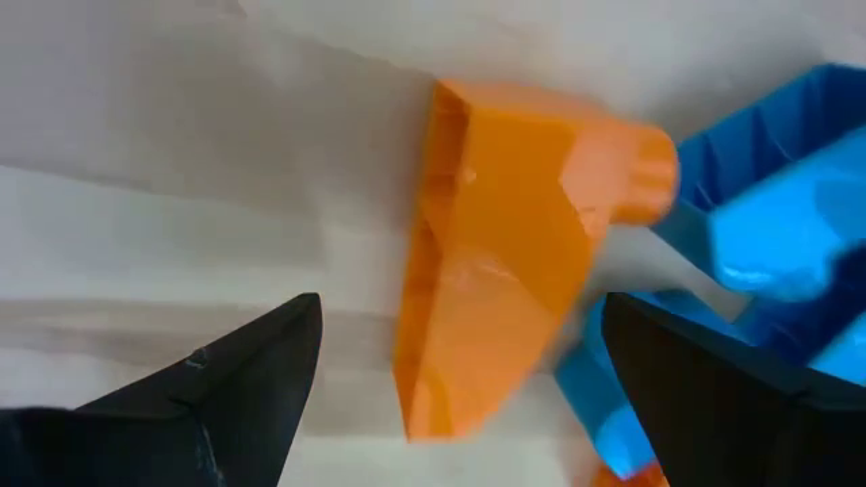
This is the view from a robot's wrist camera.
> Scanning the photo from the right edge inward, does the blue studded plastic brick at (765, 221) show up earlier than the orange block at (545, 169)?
yes
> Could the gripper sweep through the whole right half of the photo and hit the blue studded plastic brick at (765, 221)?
yes
